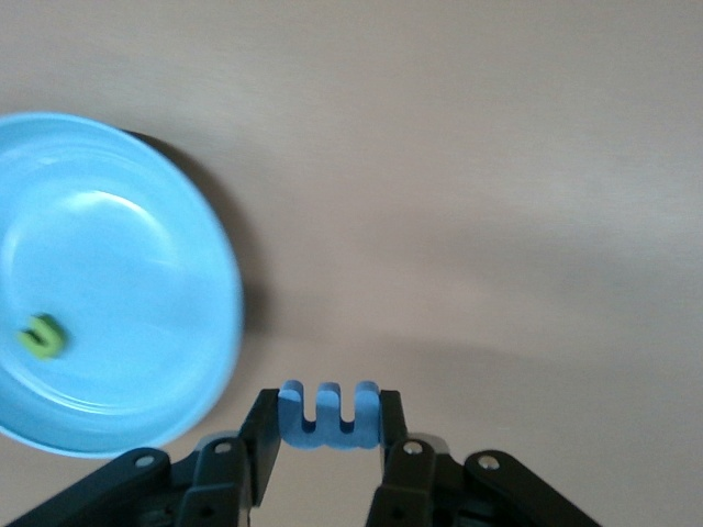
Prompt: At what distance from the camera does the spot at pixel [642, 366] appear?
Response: Approximately 25.2 cm

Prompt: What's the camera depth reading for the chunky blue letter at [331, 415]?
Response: Approximately 14.7 cm

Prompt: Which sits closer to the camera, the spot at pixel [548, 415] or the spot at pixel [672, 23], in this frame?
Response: The spot at pixel [672, 23]

